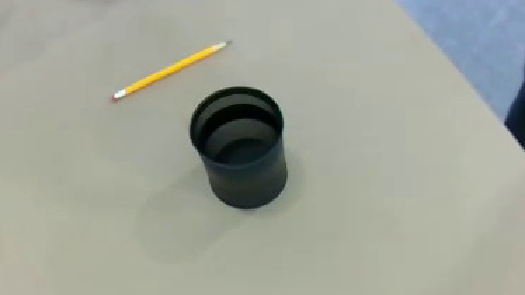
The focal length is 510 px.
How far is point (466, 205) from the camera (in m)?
0.483
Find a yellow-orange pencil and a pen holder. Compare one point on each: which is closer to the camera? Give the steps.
Yellow-orange pencil: pixel (208, 51), depth ≈ 59.5 cm
Pen holder: pixel (236, 124), depth ≈ 49.1 cm
Comparison: 49.1 < 59.5
Closer: pen holder
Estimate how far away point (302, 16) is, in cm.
60.0
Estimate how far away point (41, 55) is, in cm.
64.3
